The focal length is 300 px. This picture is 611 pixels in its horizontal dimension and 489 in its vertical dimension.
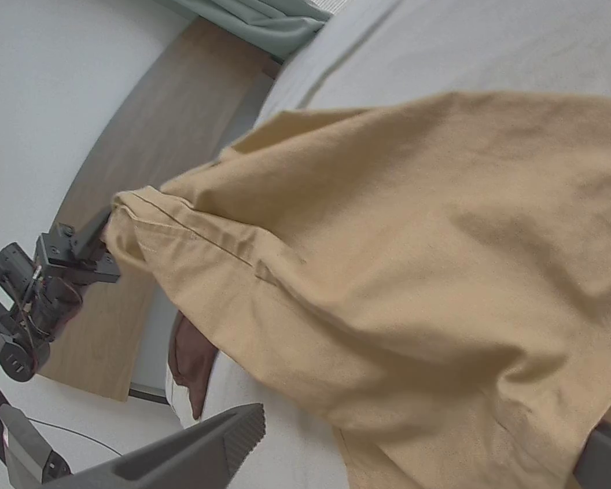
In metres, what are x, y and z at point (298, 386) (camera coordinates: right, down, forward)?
(-0.007, 0.075, 0.154)

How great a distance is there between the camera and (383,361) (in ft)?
0.392

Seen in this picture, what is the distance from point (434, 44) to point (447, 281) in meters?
0.327

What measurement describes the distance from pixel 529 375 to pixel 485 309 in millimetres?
28

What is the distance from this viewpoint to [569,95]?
9.7cm

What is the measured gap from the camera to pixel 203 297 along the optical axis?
22.3 centimetres

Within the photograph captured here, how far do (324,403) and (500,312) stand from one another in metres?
0.102

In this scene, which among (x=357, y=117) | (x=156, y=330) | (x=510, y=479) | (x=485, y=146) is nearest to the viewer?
(x=510, y=479)

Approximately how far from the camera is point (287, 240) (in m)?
0.207

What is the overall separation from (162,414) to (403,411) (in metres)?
1.021

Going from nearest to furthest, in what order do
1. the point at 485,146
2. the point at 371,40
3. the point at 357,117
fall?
the point at 485,146 < the point at 357,117 < the point at 371,40

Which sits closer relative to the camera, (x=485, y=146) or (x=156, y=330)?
(x=485, y=146)

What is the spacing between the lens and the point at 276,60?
1349mm

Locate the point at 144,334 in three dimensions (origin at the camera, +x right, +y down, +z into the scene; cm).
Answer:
(-52.3, 27.0, 92.5)

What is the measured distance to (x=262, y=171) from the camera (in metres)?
0.215

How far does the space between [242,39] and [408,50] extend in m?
1.225

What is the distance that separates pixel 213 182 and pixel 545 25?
297 mm

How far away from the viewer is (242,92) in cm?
125.1

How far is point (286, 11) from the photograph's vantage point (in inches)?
42.99

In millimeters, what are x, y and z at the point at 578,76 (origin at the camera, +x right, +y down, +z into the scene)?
(164, -114, 123)

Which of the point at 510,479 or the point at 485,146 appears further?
the point at 485,146

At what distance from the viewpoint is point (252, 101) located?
49.92 inches

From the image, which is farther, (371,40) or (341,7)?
(341,7)
